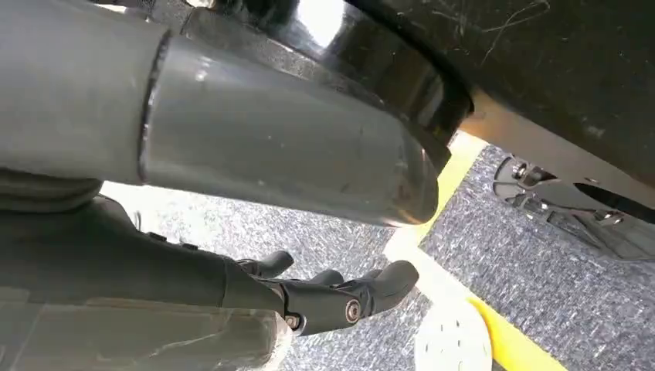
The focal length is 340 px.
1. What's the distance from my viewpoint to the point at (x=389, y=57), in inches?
3.5 in
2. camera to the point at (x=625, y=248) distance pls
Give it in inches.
16.2 in
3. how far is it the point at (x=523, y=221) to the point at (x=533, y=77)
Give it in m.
0.496 m
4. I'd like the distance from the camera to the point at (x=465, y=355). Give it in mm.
477 mm
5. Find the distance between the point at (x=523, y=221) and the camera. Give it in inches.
20.2 in
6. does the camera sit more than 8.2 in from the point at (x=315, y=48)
no
